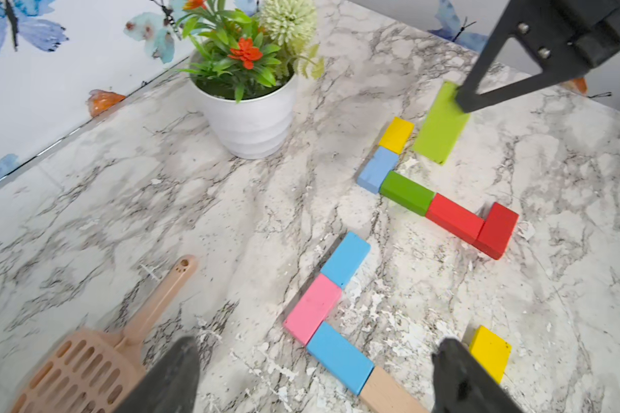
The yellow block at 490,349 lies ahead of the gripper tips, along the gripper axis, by 14.7 cm.
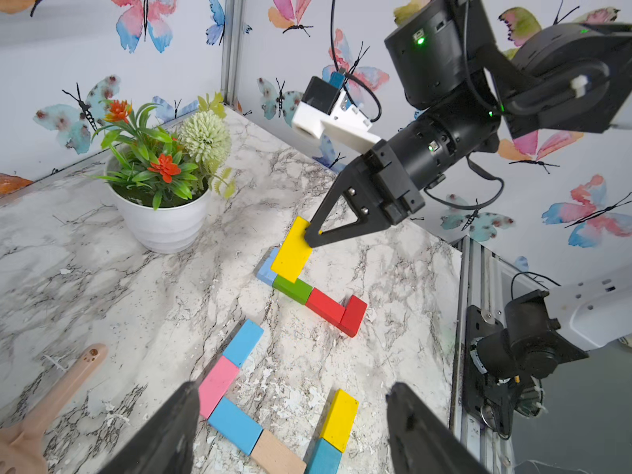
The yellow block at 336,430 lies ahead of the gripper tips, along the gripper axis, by 13.2 cm.
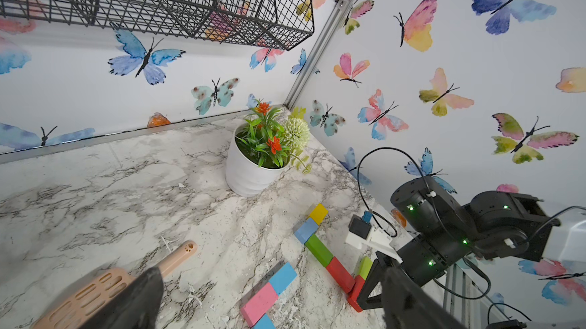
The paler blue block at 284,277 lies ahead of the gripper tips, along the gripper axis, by 20.4 cm.
